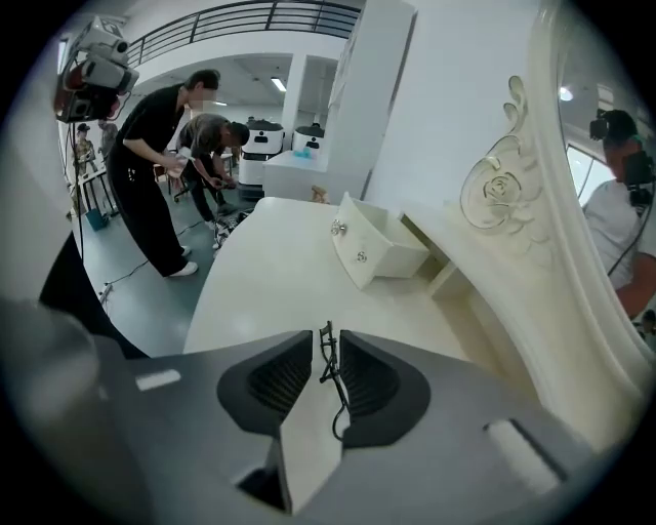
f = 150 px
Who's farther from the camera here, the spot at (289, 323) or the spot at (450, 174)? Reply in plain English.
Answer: That's the spot at (450, 174).
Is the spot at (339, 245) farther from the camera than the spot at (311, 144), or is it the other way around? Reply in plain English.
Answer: Looks like the spot at (311, 144).
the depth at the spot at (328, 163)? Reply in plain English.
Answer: 76.9 cm or so.
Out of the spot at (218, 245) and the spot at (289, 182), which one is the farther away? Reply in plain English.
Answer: The spot at (218, 245) is the more distant one.
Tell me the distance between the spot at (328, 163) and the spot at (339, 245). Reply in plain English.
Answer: ~72.6 cm
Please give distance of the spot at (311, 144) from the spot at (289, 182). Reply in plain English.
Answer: It's about 135.6 cm.
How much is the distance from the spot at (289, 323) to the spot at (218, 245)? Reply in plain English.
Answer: About 139.6 cm.
